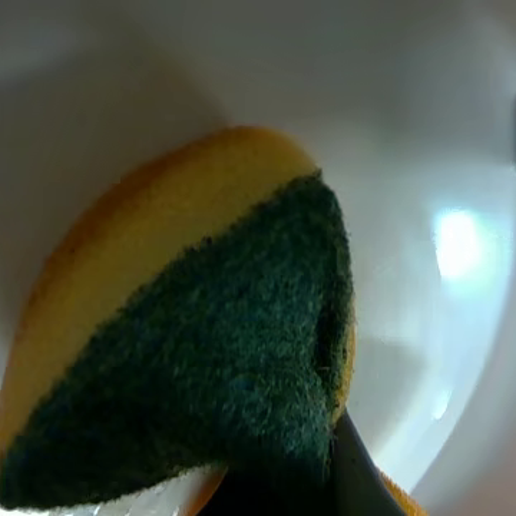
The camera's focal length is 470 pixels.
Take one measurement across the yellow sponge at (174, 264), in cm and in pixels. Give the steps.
Physical span ≈ 4.8 cm
Edge pixels: (167, 478), (178, 149)
Apparent span = √((178 − 167)² + (478 − 149)²) = 329 px
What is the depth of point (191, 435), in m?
0.061
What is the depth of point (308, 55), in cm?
7.3
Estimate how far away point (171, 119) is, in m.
0.069
